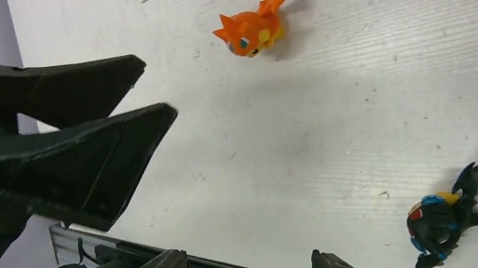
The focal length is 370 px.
From the camera's view, if the gripper moved a little rightward, would the space between it and the black toy at <443, 215> get smaller or larger?
A. smaller
B. larger
Answer: A.
For a vector drawn from the orange winged toy at <248, 33> to the black toy at <443, 215> in image coordinates, does its horizontal component point left or right?
A. left
B. right
Answer: B.
